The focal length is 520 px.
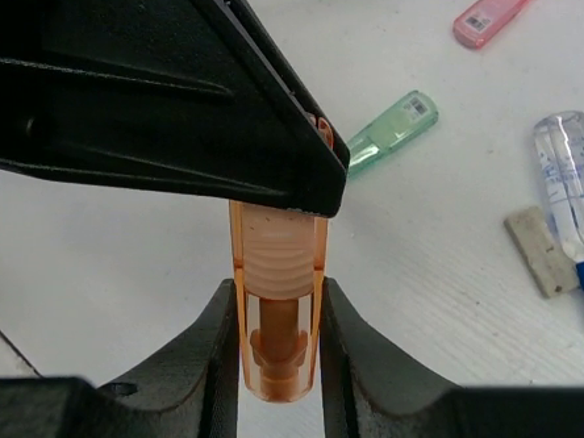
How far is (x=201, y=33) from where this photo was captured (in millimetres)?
106

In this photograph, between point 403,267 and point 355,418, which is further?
point 403,267

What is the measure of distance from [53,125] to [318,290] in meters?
0.079

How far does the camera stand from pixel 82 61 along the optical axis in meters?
0.109

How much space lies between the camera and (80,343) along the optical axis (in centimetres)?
35.9

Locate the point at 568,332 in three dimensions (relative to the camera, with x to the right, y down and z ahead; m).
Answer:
(0.163, 0.066, 0.303)

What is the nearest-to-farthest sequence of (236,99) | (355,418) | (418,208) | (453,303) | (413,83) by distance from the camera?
(355,418) → (236,99) → (453,303) → (418,208) → (413,83)

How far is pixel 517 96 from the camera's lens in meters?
0.350

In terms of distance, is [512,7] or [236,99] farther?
[512,7]

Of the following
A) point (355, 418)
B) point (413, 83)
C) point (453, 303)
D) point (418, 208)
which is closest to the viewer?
point (355, 418)

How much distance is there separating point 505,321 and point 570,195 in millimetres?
83

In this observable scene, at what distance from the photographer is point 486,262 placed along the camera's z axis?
32.3cm

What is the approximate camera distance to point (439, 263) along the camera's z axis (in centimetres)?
32.8

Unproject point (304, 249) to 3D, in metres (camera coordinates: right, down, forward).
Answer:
(0.003, 0.008, 0.137)

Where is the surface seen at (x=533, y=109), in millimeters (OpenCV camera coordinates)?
(162, -73, 346)

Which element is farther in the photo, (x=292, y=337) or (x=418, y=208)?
(x=418, y=208)

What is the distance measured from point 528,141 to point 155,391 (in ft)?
1.073

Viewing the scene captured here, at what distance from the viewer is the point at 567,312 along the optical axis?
30.6cm

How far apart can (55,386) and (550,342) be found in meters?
0.321

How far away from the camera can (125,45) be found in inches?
4.24

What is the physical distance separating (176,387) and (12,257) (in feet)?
1.210

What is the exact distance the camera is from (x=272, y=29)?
404mm

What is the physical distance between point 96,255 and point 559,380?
0.315m
